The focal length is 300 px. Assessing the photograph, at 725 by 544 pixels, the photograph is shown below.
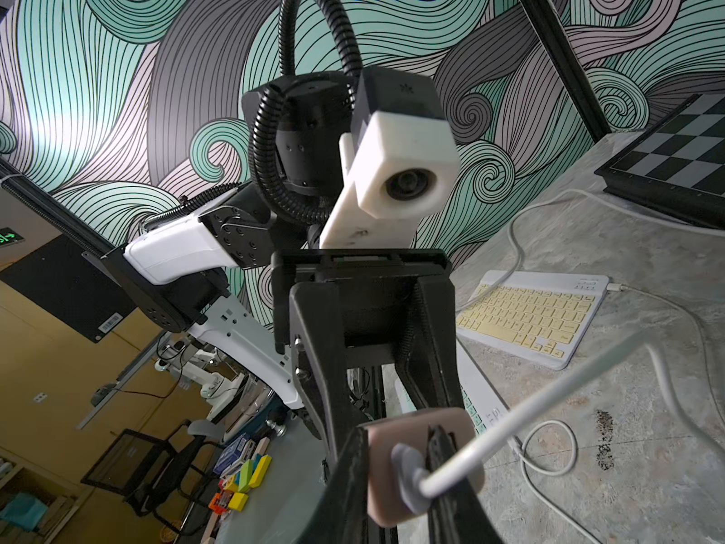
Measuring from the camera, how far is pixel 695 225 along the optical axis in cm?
35.0

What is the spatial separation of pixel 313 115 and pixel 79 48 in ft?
2.437

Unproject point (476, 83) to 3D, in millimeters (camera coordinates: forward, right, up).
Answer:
(652, 257, 390)

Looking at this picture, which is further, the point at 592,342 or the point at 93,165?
the point at 93,165

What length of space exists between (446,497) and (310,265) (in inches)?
4.96

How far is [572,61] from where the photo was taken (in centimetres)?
61.1

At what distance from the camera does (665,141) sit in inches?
16.77

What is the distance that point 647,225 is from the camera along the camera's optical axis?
15.93 inches

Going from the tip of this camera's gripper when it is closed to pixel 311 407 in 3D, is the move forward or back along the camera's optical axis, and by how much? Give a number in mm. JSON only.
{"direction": "forward", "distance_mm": 62}

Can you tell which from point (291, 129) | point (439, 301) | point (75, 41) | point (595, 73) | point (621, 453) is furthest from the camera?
point (75, 41)

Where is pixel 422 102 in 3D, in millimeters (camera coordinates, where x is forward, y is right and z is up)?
(119, 24, 63)

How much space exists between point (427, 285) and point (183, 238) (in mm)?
259

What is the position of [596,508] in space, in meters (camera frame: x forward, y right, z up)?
(0.256, 0.211, -0.199)

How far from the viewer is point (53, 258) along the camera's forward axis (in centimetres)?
81.8

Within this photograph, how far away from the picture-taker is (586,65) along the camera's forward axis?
0.598 m

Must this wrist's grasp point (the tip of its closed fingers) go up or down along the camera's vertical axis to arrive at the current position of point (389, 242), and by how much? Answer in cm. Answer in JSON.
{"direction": "up", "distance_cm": 6.6}

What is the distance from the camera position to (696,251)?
32.9cm

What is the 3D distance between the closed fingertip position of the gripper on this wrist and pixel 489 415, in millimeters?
369

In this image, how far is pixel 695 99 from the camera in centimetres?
43.4

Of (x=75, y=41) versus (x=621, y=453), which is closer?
(x=621, y=453)

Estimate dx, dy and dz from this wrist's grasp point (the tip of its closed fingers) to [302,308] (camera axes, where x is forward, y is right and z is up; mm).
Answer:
(51, -37, 34)

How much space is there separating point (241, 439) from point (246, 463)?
108mm

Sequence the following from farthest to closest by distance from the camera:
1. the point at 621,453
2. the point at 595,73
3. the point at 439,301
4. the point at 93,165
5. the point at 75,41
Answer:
the point at 93,165, the point at 75,41, the point at 595,73, the point at 621,453, the point at 439,301

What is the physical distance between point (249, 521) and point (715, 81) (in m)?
1.134

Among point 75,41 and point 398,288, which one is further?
point 75,41

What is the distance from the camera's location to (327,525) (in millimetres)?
62

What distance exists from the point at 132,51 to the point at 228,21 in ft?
0.638
